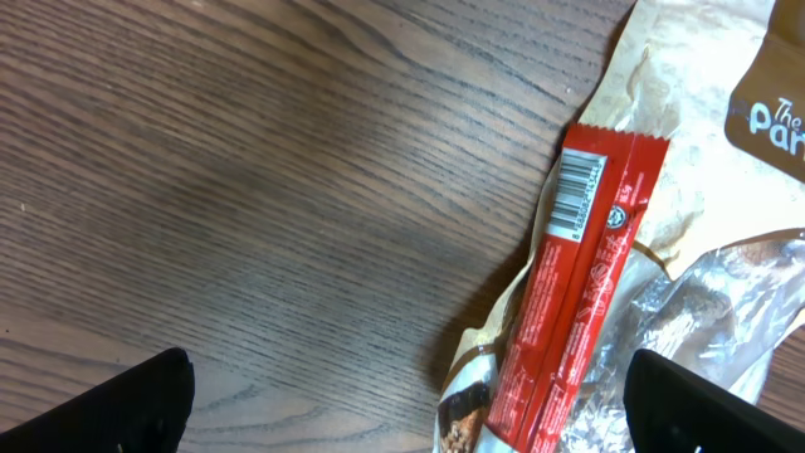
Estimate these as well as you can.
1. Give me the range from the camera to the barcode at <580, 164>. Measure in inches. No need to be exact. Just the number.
6
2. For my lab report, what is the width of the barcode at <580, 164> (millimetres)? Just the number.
13
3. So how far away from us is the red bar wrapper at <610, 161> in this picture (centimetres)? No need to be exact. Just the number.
14
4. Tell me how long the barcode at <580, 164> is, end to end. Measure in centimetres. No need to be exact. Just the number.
3
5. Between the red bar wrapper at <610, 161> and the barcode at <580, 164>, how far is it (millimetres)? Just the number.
10
